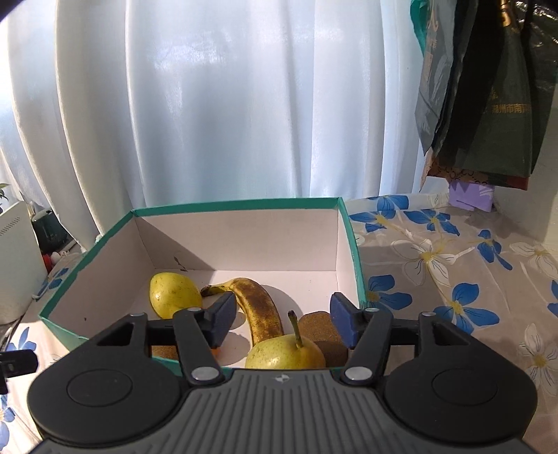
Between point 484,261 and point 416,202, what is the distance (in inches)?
7.87

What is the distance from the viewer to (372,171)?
515 millimetres

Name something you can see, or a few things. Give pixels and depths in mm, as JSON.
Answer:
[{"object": "green box", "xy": [352, 244], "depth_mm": 227}, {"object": "banana", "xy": [260, 307], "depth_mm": 266}]

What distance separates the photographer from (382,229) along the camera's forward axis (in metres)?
0.415

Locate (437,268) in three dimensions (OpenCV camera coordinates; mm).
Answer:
(222, 47, 324)

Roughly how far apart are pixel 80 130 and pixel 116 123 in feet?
0.259

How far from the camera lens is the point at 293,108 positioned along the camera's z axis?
0.442 meters

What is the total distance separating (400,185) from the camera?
1.782 ft

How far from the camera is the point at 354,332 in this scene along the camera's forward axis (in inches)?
3.60

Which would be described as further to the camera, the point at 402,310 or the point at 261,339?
the point at 402,310

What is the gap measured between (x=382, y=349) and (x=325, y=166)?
0.482 m

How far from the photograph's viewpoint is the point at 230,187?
52.3 cm

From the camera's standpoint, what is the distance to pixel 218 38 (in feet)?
1.144

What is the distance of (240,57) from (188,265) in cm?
36.3

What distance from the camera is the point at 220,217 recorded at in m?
0.319

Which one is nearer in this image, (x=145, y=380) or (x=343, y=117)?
(x=145, y=380)

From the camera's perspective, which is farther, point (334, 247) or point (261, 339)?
point (334, 247)

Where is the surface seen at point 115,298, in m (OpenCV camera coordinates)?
(-0.218, 0.082, 0.283)
